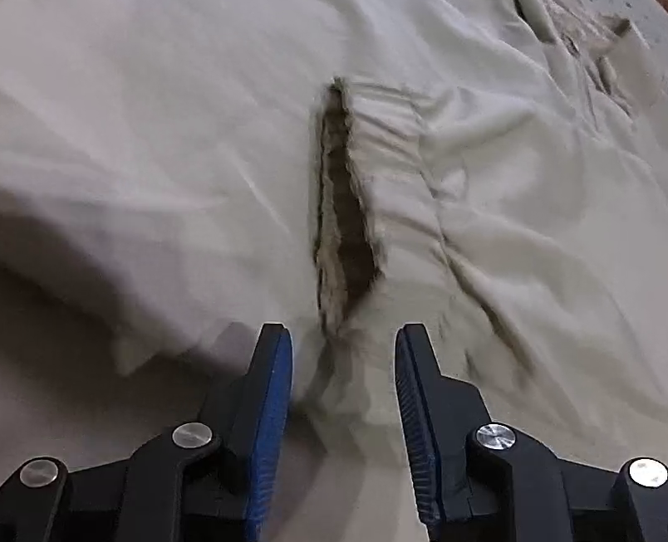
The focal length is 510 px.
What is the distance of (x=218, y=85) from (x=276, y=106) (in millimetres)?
24

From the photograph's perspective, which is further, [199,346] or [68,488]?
[199,346]

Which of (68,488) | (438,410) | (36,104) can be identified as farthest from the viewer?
(36,104)

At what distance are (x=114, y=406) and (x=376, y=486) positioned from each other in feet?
0.263

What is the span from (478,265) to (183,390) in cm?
10.4

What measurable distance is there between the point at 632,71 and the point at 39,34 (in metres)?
0.444

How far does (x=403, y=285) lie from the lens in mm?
151

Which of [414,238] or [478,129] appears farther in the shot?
[478,129]

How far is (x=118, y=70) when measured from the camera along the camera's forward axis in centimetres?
16.0

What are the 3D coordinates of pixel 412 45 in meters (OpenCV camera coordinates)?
(0.041, -0.116, 0.244)

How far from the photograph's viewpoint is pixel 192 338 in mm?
135

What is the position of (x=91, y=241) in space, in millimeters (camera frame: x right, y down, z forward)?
(-64, -6, 124)

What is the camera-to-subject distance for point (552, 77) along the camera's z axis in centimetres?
30.8

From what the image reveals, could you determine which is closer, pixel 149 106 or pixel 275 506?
pixel 275 506

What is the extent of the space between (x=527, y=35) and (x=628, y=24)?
0.195 m

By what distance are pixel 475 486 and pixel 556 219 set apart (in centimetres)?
19.0

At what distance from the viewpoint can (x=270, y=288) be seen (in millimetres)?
156

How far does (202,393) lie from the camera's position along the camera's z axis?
13.6 cm

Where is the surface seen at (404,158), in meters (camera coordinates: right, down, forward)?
(0.026, -0.041, 0.181)

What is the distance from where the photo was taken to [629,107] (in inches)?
13.95

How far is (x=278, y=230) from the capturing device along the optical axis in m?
0.167

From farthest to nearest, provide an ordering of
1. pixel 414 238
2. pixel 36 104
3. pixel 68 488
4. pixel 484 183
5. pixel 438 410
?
pixel 484 183 > pixel 414 238 > pixel 36 104 > pixel 438 410 > pixel 68 488

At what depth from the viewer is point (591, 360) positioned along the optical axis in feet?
0.555
